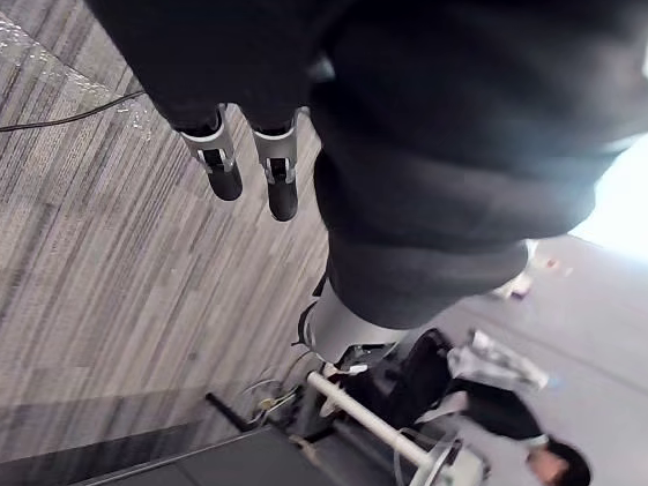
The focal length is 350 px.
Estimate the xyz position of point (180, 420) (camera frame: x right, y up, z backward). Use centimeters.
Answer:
(-46.9, -58.5, -111.9)

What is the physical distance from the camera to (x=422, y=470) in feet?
4.532

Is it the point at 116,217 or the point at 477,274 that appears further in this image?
the point at 116,217

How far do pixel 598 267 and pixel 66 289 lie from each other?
2.133 m

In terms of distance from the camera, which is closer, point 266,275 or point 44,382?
point 44,382

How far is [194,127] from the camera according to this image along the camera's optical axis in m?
0.113

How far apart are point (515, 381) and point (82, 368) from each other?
4.967 feet

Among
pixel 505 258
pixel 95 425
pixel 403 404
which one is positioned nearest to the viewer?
pixel 505 258

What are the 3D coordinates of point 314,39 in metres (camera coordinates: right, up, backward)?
(-0.001, 0.031, -0.055)

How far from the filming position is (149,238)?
0.796 meters

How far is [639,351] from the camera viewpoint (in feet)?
5.140

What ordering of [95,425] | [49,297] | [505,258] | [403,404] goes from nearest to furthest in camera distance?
[505,258] → [49,297] → [95,425] → [403,404]

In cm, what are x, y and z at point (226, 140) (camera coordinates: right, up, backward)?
(-3.8, 3.9, -13.8)

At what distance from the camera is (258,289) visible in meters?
1.133

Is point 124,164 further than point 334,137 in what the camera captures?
Yes

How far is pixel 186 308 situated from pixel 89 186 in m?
0.416

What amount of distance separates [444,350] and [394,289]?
1710 mm

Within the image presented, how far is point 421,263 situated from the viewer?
7.3 centimetres

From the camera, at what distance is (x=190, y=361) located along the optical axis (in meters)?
1.046

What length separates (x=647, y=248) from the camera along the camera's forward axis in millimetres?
1624

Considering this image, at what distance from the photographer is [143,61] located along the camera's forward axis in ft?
0.220

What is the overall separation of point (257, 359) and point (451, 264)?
4.353 feet
